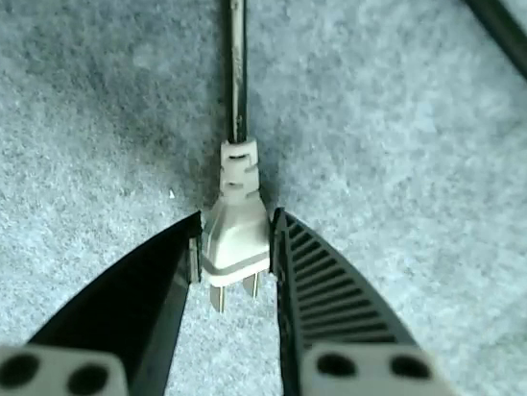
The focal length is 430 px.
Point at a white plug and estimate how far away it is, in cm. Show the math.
Position in the image: (235, 252)
Edges: (204, 224), (269, 224)
Size in pixels = 269 - 204 = 65 px
True size ≈ 1.8 cm
Distance from the camera = focal length * true size / size in pixels = 430 * 1.8 / 65 = 11.9 cm
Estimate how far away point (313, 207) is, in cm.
12.1
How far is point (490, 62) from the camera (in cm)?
8.9
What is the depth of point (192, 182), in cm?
13.2
